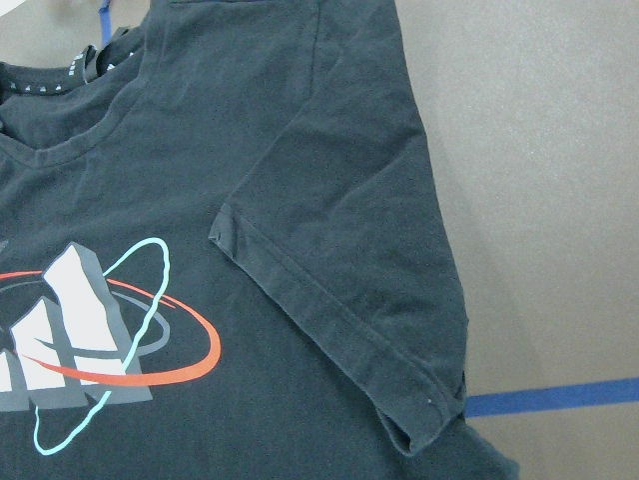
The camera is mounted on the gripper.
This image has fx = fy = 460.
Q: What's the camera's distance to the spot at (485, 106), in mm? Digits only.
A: 259
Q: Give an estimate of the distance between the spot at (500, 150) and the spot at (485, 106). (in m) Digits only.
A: 0.028
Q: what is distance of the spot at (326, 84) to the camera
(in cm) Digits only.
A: 28.9
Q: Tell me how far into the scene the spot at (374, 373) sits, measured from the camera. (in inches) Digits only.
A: 8.5
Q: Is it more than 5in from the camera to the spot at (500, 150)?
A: Yes
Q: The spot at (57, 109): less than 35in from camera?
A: Yes
